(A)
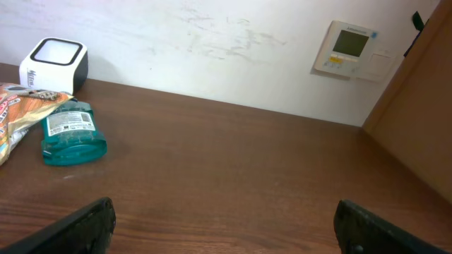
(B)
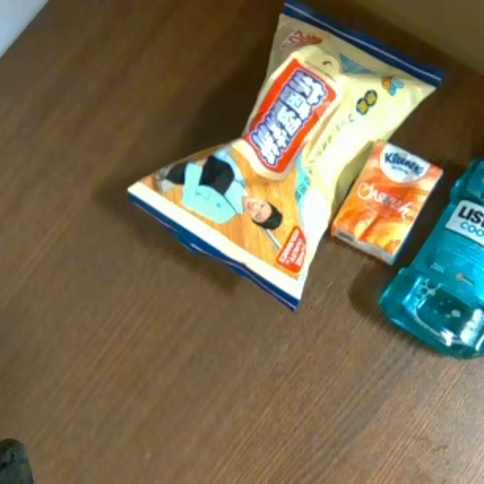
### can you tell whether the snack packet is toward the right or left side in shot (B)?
right

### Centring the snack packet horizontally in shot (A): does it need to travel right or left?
right

